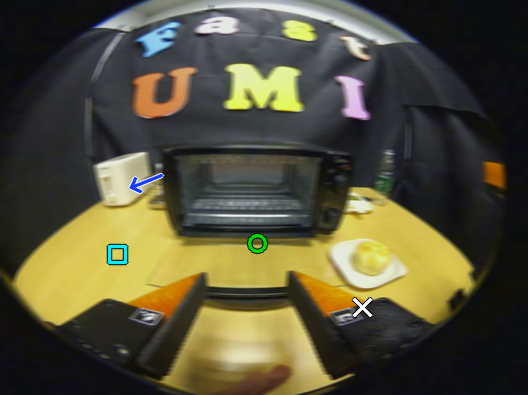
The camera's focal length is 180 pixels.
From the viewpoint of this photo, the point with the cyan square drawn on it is 0.222 m away.
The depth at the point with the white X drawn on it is 0.067 m.
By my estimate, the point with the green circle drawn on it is 0.305 m from the camera.
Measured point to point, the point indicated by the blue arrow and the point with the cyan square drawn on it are 0.269 m apart.
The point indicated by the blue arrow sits 0.405 m from the camera.
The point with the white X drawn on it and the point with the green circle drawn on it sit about 0.249 m from each other.
